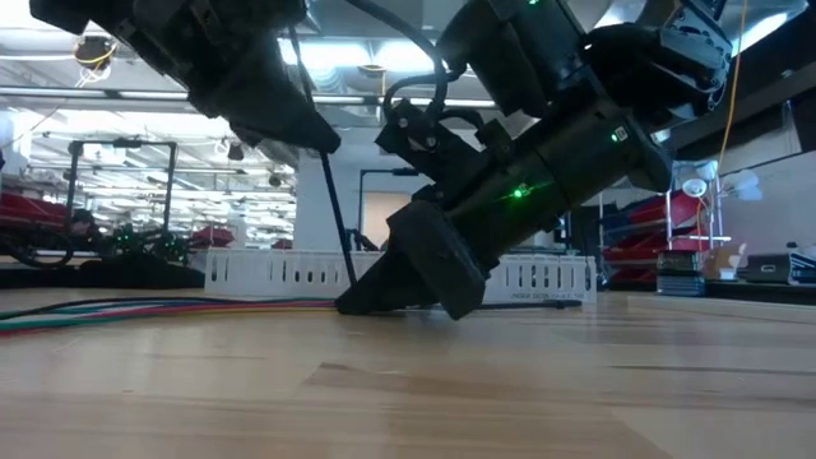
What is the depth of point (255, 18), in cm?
29.3
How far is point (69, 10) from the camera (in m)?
0.286
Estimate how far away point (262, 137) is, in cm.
36.8
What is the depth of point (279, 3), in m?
0.295
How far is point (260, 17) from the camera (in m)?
0.295
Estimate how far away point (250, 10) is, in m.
0.283
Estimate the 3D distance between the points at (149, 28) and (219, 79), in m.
0.058
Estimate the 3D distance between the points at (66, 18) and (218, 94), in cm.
14.5
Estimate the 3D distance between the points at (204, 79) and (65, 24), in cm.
10.6
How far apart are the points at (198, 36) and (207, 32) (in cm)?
1.6
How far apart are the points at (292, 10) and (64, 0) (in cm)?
14.8
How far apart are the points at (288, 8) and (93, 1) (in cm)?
12.0
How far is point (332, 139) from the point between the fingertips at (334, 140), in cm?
0.5
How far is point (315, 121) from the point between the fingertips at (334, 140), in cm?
1.8
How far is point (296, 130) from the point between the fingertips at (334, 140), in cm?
2.6
